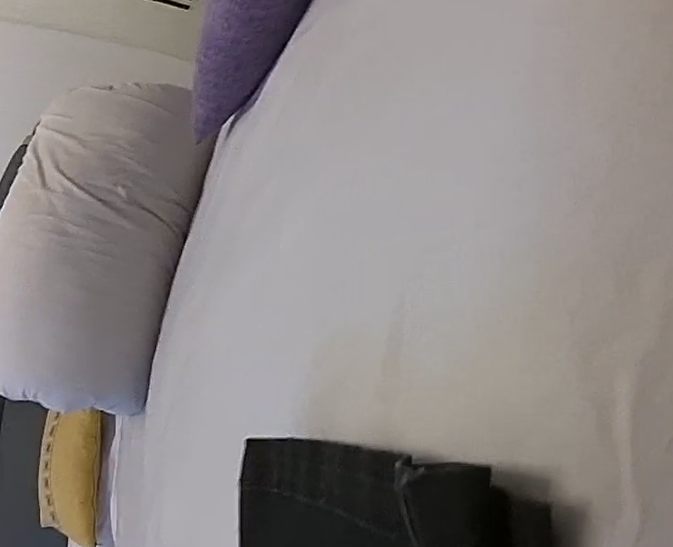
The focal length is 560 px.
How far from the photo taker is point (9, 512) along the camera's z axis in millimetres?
1505

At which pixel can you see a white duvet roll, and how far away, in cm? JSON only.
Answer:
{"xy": [83, 243], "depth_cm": 81.2}

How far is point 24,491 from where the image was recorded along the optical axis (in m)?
1.543

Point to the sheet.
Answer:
(628,216)

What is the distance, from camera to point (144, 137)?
0.868m

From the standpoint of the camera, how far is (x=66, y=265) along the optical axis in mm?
803

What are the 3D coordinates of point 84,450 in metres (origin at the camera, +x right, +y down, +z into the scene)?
(-0.642, 0.387, 1.233)

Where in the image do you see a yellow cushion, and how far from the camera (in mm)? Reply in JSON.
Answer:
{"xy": [74, 475], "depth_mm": 1206}

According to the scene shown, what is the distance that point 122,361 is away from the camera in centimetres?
83.6

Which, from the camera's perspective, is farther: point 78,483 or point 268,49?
point 78,483

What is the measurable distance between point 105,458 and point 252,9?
1131mm

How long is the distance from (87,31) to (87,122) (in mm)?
1691

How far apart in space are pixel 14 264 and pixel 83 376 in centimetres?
22.1

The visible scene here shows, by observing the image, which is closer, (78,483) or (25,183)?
(25,183)

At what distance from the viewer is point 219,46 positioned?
1.913 ft

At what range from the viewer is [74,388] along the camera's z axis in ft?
2.645

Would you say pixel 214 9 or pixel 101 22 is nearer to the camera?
pixel 214 9

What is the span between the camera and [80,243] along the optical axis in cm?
81.1

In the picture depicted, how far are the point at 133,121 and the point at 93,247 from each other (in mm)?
219

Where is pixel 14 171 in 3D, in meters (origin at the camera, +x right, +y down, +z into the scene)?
(-1.252, -0.482, 1.883)
